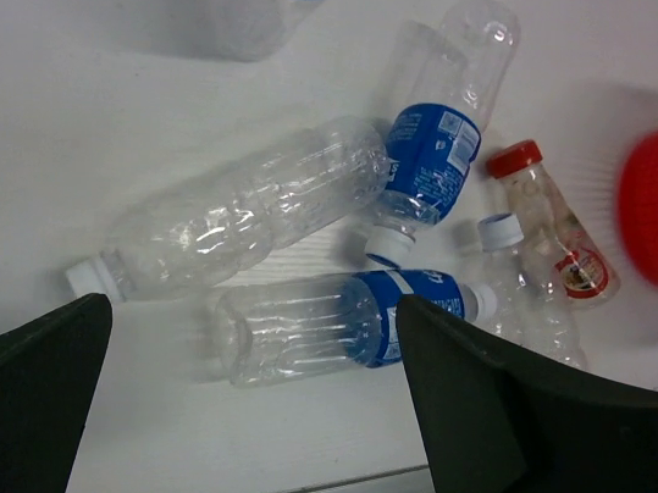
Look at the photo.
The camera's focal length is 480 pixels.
Of the label and the unlabelled bottle near 214,226, which one is farther from the gripper's fingertips? The label
Gripper fingertips to the blue-labelled bottle near 322,325, straight line: at most 40 cm? True or false? True
